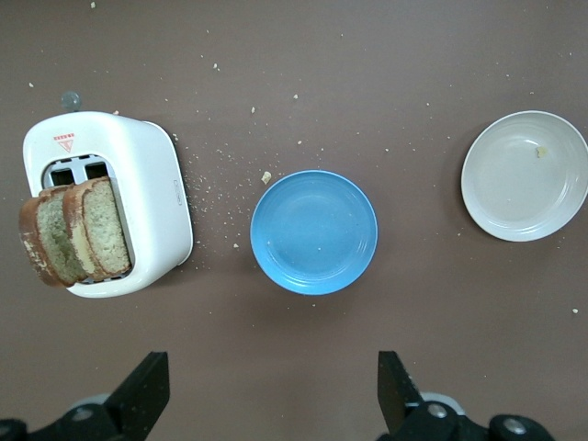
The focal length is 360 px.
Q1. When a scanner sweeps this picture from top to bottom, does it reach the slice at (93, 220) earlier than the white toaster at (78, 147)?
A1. No

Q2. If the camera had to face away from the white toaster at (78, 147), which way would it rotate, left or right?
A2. Right

